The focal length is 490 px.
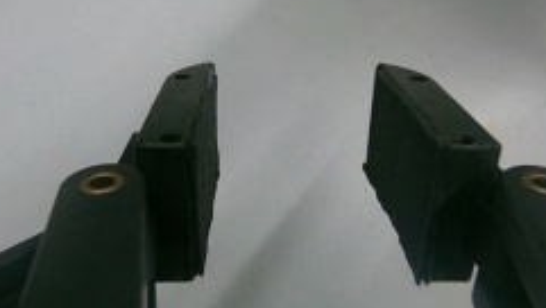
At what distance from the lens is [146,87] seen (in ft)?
0.516

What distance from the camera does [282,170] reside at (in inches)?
5.79

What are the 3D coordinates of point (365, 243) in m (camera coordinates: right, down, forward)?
(0.026, 0.025, 0.139)

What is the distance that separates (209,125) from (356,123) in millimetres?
70

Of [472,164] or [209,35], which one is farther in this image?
[209,35]

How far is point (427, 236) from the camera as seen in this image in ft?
0.274

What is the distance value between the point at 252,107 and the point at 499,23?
0.338 ft

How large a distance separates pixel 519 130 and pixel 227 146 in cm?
9.6

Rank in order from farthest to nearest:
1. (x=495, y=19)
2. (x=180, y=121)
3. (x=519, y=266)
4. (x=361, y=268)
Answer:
(x=495, y=19) → (x=361, y=268) → (x=180, y=121) → (x=519, y=266)

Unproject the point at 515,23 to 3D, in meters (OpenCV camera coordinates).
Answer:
(0.093, -0.050, 0.187)

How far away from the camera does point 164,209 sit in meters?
0.084

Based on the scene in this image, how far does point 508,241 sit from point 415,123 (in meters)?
0.026

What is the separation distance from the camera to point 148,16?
0.564 ft

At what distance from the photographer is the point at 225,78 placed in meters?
0.162

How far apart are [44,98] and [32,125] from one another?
0.010 m

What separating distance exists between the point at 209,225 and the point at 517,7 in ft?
0.524

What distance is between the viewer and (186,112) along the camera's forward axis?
0.090 meters

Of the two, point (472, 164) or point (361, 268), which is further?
point (361, 268)

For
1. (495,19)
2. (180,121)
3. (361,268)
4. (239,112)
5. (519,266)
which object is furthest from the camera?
(495,19)

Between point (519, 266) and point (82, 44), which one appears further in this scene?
point (82, 44)

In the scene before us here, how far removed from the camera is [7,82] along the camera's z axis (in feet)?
0.504

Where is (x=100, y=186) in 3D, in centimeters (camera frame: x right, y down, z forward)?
(-2.8, 0.5, 7.9)

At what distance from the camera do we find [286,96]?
0.526 ft
